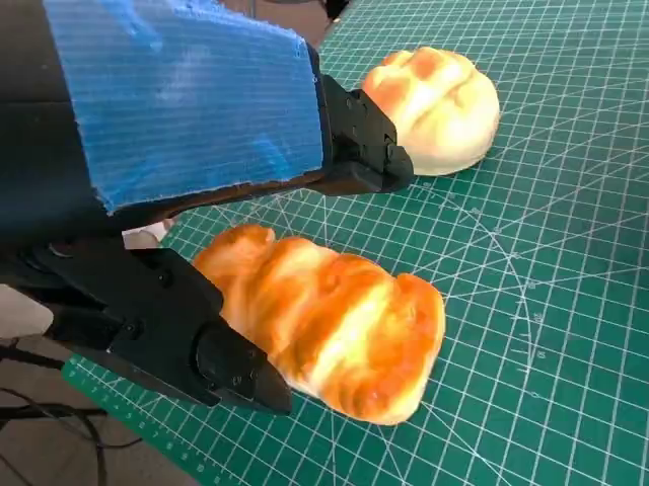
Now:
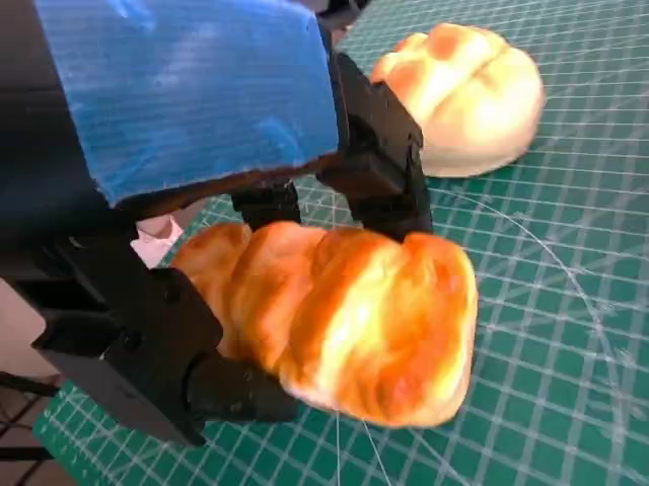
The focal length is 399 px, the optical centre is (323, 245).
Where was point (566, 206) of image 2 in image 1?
[510, 205]
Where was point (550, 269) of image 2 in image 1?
[493, 254]
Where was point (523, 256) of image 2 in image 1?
[474, 243]
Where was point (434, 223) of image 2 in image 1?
[408, 213]
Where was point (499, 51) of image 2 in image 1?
[469, 75]
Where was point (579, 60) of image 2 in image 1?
[532, 81]
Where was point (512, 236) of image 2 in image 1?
[467, 226]
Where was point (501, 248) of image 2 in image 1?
[458, 235]
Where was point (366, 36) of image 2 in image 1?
[352, 33]
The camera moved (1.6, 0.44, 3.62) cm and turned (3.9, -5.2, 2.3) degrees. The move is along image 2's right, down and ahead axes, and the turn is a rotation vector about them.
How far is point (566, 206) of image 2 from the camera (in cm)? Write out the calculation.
Same point in image 1: (510, 205)
Lens distortion: small
Without the rotation = (510, 205) rotated by (-3.9, 5.2, -2.3) degrees = (554, 222)
Shift in y = 222 - 206 = 16 px
Pixels from centre = 222 - 245 = -23 px
Depth = (focal length * move down - pixels from centre * move ahead) / shift = (399 * 0.44 - (-23) * 3.62) / 16 = (175.56 - (-83.26)) / 16 = 258.82 / 16 = 16.2 cm
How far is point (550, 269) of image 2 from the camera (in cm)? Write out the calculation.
Same point in image 1: (493, 254)
Lens distortion: small
Without the rotation = (493, 254) rotated by (-3.9, 5.2, -2.3) degrees = (539, 274)
Shift in x = 539 - 550 = -11 px
Pixels from centre = 539 - 323 = 216 px
Depth = (focal length * move right - pixels from centre * move ahead) / shift = (399 * 1.6 - 216 * 3.62) / (-11) = (638.4 - 781.92) / (-11) = -143.52 / (-11) = 13.0 cm
